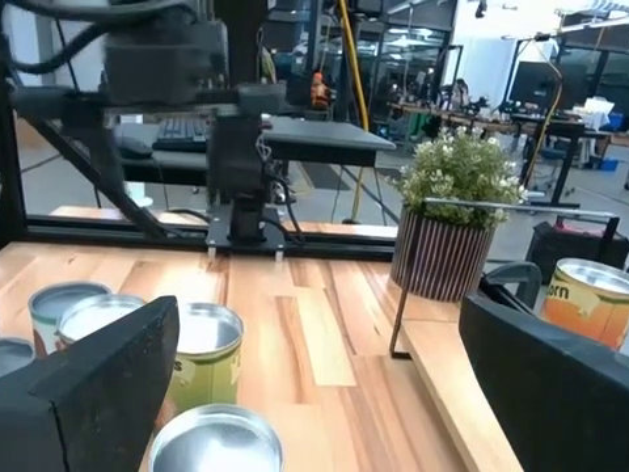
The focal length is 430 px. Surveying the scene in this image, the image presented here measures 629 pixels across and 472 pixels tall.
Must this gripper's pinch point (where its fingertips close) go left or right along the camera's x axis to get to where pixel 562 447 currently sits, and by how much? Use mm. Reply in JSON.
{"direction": "right", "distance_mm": 40}

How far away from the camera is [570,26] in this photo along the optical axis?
4490 millimetres

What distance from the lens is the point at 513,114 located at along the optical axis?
4.03m

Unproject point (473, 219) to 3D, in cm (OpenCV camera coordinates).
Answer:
(20.7, -2.2, 56.8)

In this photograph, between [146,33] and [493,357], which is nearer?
[493,357]

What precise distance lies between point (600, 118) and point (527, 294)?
4723mm

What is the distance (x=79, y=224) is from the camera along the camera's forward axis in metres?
0.67

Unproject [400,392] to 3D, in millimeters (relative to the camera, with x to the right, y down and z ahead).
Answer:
(84, 155, 424)

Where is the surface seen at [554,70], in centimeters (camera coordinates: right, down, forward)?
(218.6, -151.3, 398.5)

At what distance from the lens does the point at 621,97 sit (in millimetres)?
4720

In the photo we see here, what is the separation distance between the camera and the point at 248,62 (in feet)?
1.79

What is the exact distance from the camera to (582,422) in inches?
2.82

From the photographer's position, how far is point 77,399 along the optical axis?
0.06 meters

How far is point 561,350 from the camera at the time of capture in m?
0.08

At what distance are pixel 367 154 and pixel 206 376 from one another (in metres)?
0.86

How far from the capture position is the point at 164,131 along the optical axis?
1144mm

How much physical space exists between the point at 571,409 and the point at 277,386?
36.0 cm

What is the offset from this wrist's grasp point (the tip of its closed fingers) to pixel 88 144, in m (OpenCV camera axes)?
(-0.164, -0.084, 0.181)

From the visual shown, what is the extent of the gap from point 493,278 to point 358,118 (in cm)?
78.5

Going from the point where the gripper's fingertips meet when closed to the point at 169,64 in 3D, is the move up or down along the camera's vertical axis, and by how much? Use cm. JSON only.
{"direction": "up", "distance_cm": 12.0}

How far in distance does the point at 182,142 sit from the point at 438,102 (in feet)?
13.44

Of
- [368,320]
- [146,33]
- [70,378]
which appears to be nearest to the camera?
[70,378]

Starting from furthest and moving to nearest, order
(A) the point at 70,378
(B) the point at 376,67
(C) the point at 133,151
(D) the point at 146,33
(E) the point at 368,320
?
(B) the point at 376,67, (C) the point at 133,151, (E) the point at 368,320, (D) the point at 146,33, (A) the point at 70,378

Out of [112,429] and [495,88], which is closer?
[112,429]

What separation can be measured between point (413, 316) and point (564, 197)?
441.5cm

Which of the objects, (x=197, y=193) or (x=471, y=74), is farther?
(x=471, y=74)

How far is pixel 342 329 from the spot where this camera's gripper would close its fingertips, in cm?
41.7
